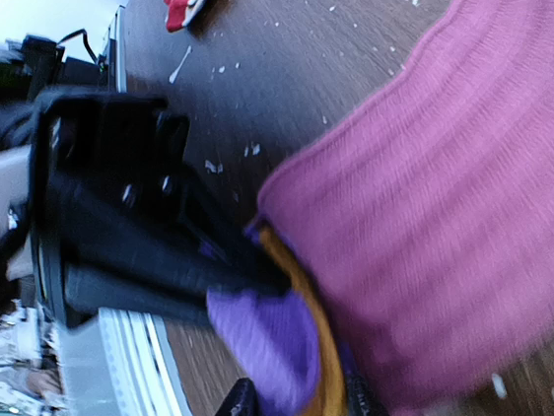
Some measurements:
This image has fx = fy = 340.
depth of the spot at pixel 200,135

185 millimetres.

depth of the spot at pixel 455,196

84 millimetres.

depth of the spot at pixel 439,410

77 millimetres.

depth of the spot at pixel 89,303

108 millimetres.

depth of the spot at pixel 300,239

123 millimetres.

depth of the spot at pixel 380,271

98 millimetres.

